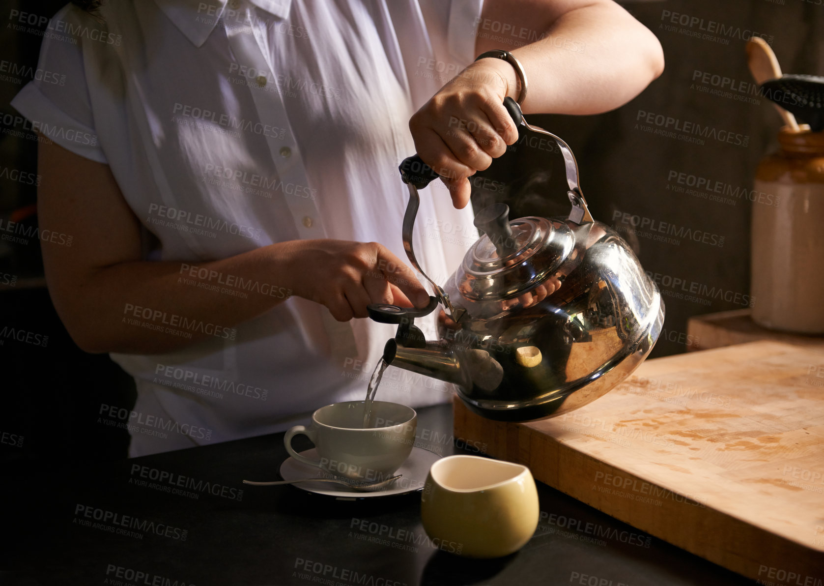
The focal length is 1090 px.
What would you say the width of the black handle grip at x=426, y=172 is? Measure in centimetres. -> 2.6 cm
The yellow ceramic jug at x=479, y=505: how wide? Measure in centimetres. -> 9.4 cm
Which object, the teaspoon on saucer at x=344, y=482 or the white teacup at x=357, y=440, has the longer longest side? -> The teaspoon on saucer
